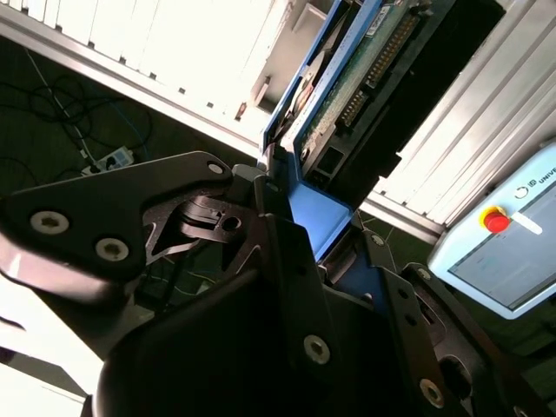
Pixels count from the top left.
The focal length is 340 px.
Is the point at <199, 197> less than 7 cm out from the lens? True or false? false
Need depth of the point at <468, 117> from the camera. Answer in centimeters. 46 cm
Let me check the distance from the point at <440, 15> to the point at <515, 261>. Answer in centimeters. 56 cm
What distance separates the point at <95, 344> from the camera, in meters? 0.06 m
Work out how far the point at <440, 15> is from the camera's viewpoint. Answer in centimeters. 10 cm
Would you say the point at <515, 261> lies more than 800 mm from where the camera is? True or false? false
